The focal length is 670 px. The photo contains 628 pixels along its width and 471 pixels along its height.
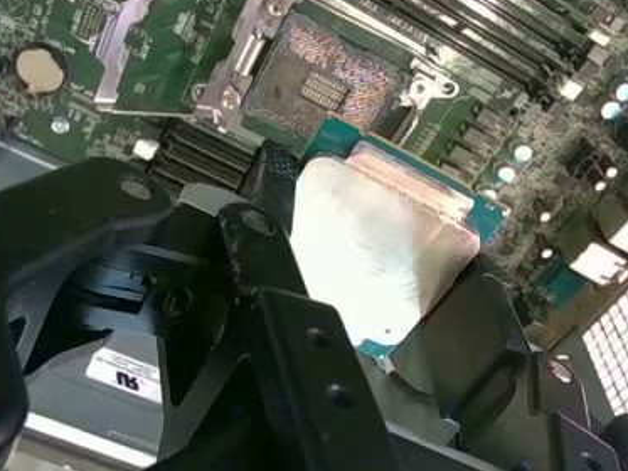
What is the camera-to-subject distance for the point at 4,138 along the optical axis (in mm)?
314

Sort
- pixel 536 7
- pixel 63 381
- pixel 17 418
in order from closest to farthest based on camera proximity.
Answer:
pixel 17 418
pixel 63 381
pixel 536 7

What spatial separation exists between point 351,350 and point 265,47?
22.4cm

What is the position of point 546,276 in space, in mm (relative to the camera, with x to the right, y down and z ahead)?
(122, 22, 346)

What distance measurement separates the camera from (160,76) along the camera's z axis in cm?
29.9

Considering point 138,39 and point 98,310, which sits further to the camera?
point 138,39

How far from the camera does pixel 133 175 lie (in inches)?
4.24

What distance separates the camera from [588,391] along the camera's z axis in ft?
0.988

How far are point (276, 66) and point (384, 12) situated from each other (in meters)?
0.050

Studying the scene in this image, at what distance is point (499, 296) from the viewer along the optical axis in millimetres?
136

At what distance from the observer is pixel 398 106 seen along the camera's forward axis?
11.77 inches

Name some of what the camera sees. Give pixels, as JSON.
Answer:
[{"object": "cpu cover", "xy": [125, 36]}]

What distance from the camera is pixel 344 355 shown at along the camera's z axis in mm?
85

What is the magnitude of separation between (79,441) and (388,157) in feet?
0.464

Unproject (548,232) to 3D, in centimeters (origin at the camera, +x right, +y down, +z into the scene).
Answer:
(11.8, -0.1, 33.3)

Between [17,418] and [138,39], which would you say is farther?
[138,39]

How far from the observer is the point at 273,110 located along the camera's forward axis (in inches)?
11.89

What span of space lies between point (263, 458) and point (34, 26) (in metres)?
0.270
